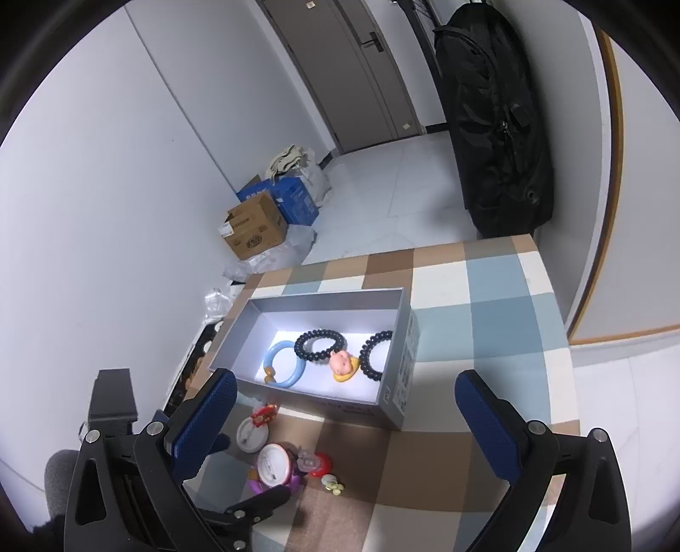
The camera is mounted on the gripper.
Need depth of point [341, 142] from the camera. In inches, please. 89.8
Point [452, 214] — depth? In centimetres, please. 104.8
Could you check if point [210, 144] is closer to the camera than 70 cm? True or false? False.
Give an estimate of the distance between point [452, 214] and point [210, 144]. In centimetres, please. 128.7
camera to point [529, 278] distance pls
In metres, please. 0.221
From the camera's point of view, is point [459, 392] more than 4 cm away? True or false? True.
